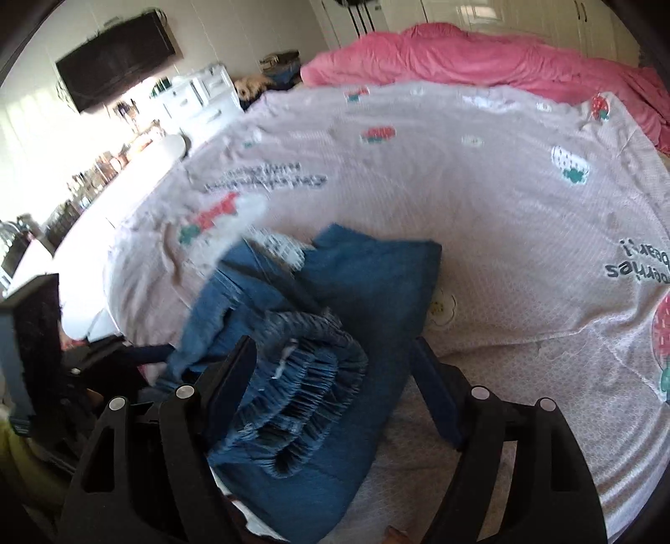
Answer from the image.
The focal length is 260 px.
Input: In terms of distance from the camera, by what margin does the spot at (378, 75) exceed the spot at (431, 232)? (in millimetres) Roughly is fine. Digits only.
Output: 367
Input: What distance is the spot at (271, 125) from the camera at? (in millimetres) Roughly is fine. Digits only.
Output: 538
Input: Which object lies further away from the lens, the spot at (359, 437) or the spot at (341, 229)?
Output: spot at (341, 229)
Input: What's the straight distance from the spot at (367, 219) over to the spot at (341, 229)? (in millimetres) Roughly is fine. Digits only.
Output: 45
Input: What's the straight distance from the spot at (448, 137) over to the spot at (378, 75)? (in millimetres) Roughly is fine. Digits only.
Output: 482
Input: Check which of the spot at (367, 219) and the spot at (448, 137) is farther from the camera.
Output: spot at (448, 137)
